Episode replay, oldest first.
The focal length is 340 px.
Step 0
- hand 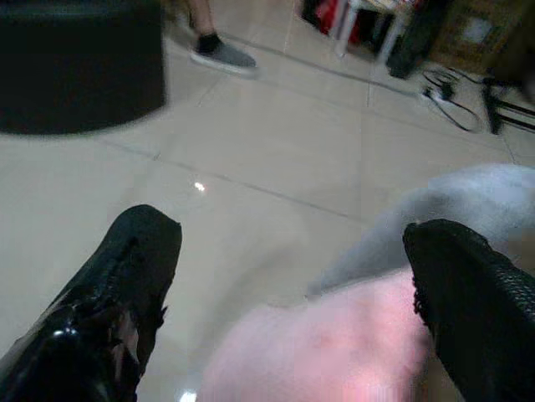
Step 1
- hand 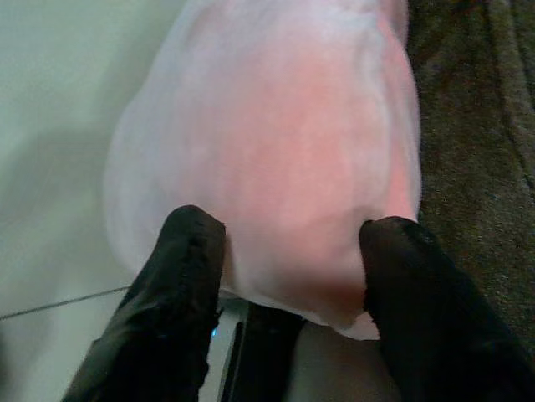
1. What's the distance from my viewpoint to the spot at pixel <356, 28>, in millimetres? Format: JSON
{"answer_mm": 106}
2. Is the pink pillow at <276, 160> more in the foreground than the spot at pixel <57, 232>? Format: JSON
{"answer": true}
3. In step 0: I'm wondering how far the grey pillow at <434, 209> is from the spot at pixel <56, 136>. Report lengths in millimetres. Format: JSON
{"answer_mm": 941}
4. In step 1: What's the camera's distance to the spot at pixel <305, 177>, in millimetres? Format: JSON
{"answer_mm": 94}
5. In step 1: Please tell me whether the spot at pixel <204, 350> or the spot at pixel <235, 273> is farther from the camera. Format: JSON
{"answer": "spot at pixel <235, 273>"}
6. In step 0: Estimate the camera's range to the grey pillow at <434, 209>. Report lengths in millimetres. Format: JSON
{"answer_mm": 414}
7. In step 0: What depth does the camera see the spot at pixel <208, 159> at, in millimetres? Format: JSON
{"answer_mm": 941}
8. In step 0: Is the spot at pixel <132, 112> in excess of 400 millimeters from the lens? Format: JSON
{"answer": true}
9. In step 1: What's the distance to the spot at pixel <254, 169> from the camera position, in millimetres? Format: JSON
{"answer_mm": 98}
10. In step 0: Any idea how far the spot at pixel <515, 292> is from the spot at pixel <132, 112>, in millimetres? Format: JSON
{"answer_mm": 1040}
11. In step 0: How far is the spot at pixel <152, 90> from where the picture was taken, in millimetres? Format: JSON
{"answer_mm": 978}
